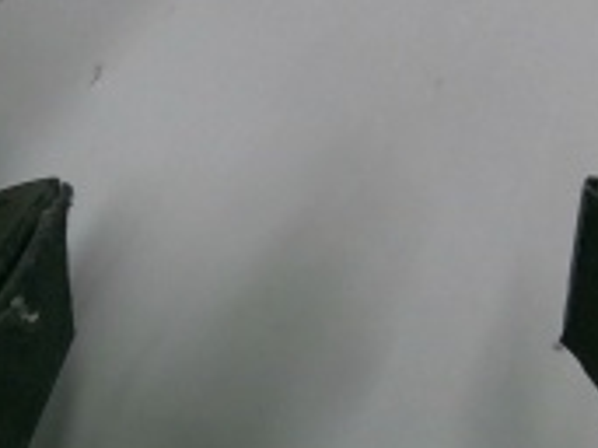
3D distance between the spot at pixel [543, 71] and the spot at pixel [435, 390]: 70 mm
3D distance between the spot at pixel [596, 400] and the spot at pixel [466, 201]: 41 mm
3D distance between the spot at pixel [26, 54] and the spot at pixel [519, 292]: 96 mm
